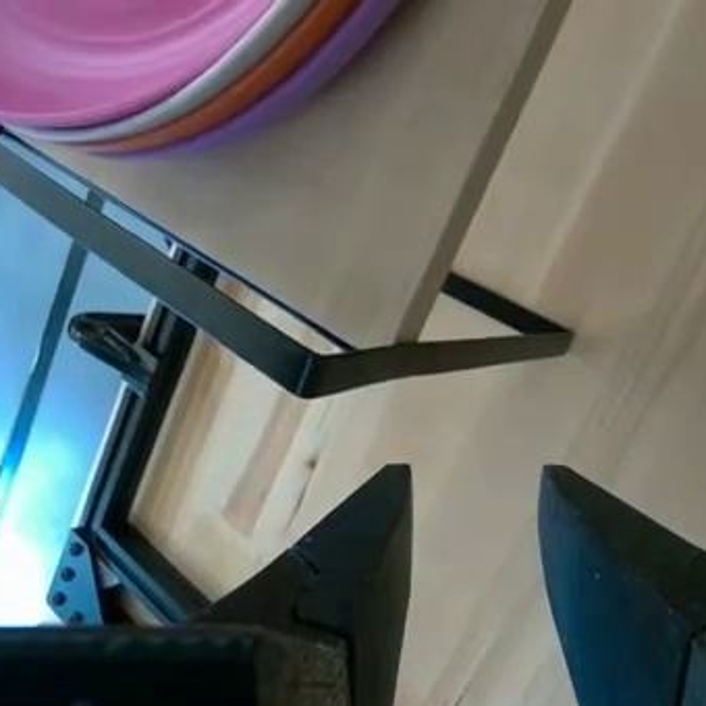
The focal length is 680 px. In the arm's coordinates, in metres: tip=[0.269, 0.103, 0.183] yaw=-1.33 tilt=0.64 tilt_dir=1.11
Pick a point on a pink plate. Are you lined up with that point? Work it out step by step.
Pink plate: at (34, 63)
Spot straight below the gripper: (681, 443)
Gap right in the image ≈ -0.120 m
Gap up in the image ≈ 0.103 m
Image right, in the arm's axes = (cos(yaw), sin(yaw)) = (cos(-1.33), sin(-1.33)) = (0.238, -0.971)
Image up, in the arm's axes = (-sin(yaw), cos(yaw)) = (0.971, 0.238)
Move = gap right · image right + gap up · image up = -0.120 · (0.238, -0.971) + 0.103 · (0.971, 0.238) = (0.071, 0.141) m
Target = tip + move = (0.269, 0.103) + (0.071, 0.141) = (0.340, 0.244) m
Length of the move = √(0.071² + 0.141²) = 0.158 m
Lined up (within 0.02 m)? 0.158 ≥ 0.02, so no
